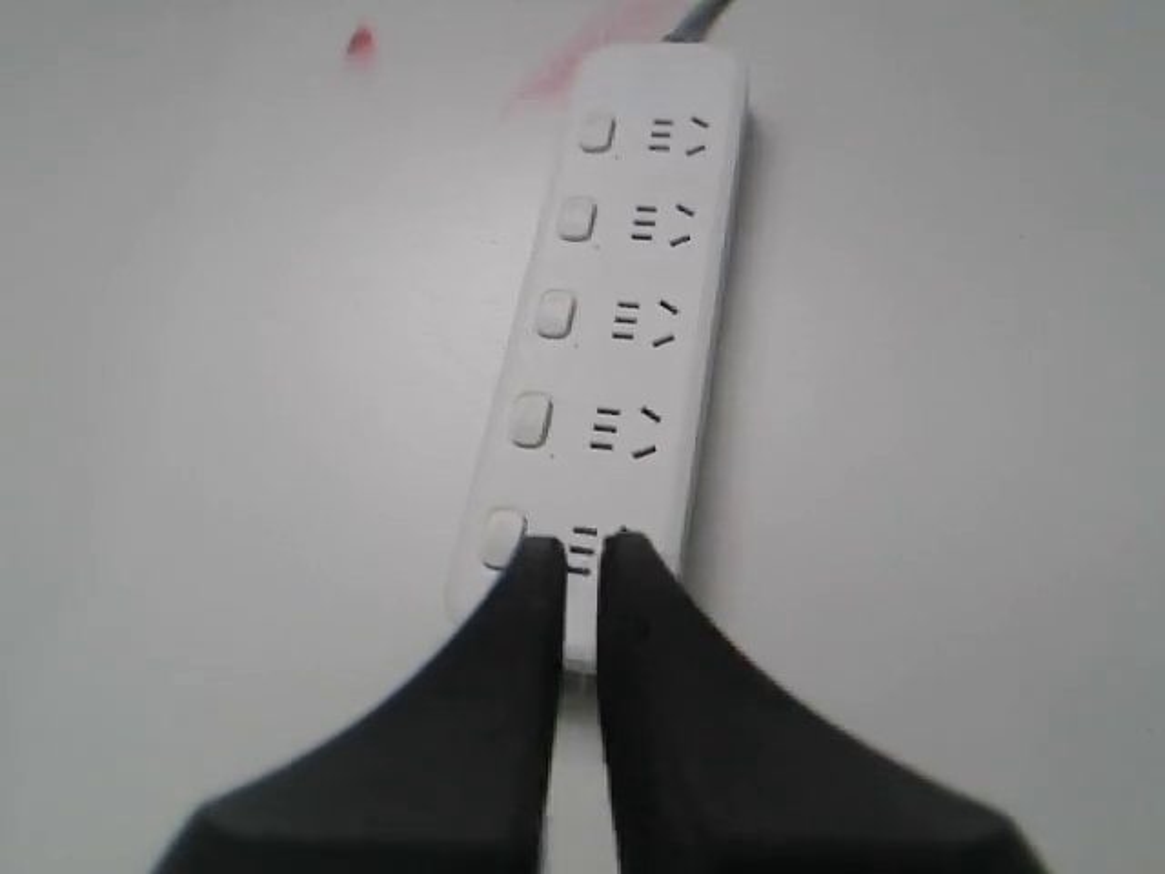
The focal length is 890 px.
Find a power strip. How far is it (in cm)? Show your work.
Position in the image: (596, 419)
Edges: (515, 325), (708, 375)
Size in the image = √((708 - 515)² + (375 - 325)²) = 199 px
Physical size ≈ 7.3 cm
Distance = focal length × physical size / size in the image = 890 × 7.3 / 199 = 32.6 cm
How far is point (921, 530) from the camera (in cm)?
29.8
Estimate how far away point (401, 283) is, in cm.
37.4
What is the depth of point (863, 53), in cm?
39.5
